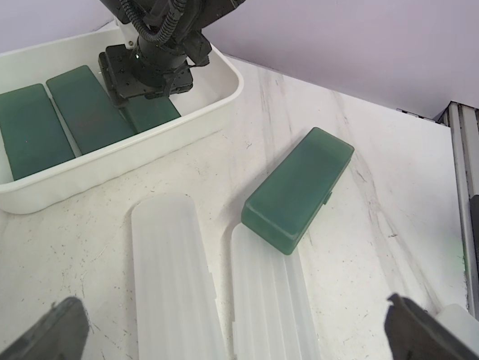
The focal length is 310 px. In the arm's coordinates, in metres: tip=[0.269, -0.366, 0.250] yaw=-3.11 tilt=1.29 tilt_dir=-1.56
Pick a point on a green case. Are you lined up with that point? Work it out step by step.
Green case: at (283, 205)
Going straight down, the gripper lands: below the picture
Error right in the picture ≈ 0.057 m
Error up in the picture ≈ 0.171 m
Picture right, in the arm's axes = (cos(yaw), sin(yaw)) = (cos(-3.11), sin(-3.11)) = (-1.000, -0.032)
Picture up, in the arm's axes = (-sin(yaw), cos(yaw)) = (0.032, -1.000)
Move = error right * picture right + error up * picture up = 0.057 * (-1.000, -0.032) + 0.171 * (0.032, -1.000) = (-0.052, -0.173) m
New position = tip + move = (0.269, -0.366) + (-0.052, -0.173) = (0.217, -0.539) m
Distance to move = sqrt((-0.052)^2 + (-0.173)^2) = 0.181 m
Lined up (within 0.02 m)? 0.181 >= 0.02, so no
